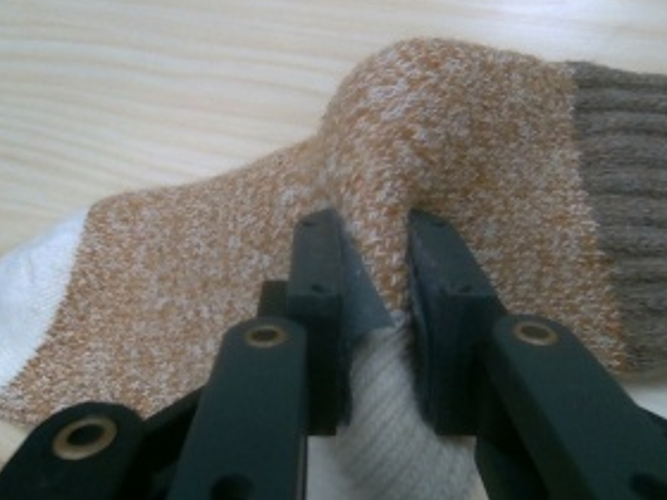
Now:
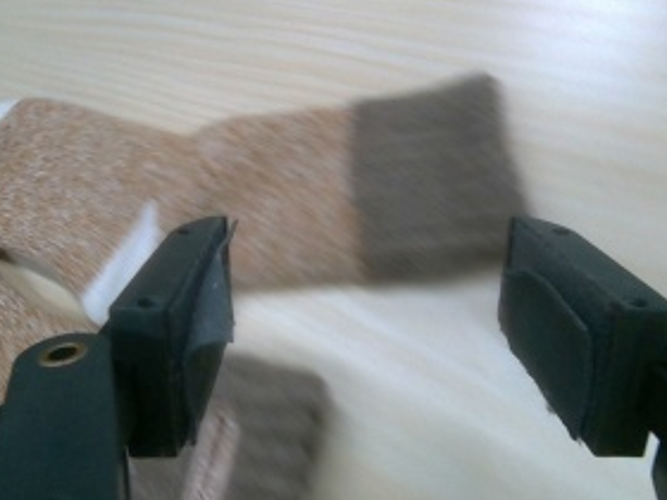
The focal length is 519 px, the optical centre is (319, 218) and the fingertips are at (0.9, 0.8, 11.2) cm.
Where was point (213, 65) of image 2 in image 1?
[169, 113]
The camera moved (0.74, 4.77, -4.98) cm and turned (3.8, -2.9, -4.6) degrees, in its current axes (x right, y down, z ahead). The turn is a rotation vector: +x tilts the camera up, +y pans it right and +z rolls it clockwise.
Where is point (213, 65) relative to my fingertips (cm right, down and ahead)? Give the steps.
Same point in image 1: (169, 113)
Lens distortion: small
Without the rotation = (169, 113) rotated by (-3.8, 2.9, 4.6) degrees = (206, 139)
Shift in y = 139 − 65 = 74 px
Pixels from centre = 139 − 218 = -79 px
Depth = (focal length × move down − pixels from centre × move ahead) / shift = (519 × 4.77 − (-79) × (-4.98)) / 74 = (2475.63 − 393.42) / 74 = 2082.21 / 74 = 28.1 cm
Right of the camera = (x − centre x) × depth / focal length = (213 − 319) × 28.1 / 519 = -5.7 cm
Down from the camera = (y − centre y) × depth / focal length = (65 − 218) × 28.1 / 519 = -8.3 cm
Offset = (right, down, depth) − fingertips = (-5.7, -8.3, 28.1) − (0.9, 0.8, 11.2) = (-6.6, -9.1, 16.9) cm
Would the fingertips close on that exact spot? no
